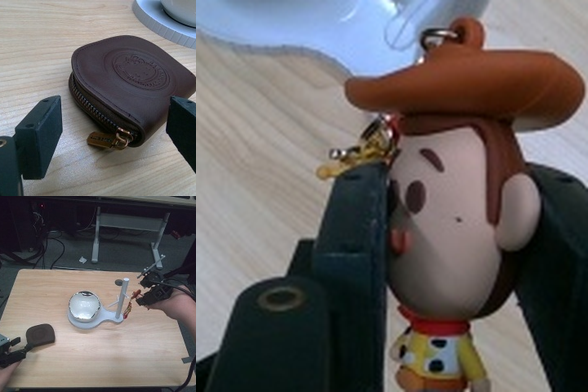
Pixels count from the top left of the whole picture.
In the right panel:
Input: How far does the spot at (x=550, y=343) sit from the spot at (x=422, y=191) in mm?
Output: 33 mm
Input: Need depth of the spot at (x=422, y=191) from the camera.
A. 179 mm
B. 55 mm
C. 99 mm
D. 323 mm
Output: C.
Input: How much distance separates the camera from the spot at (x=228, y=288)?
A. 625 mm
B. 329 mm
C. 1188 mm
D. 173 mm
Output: B.
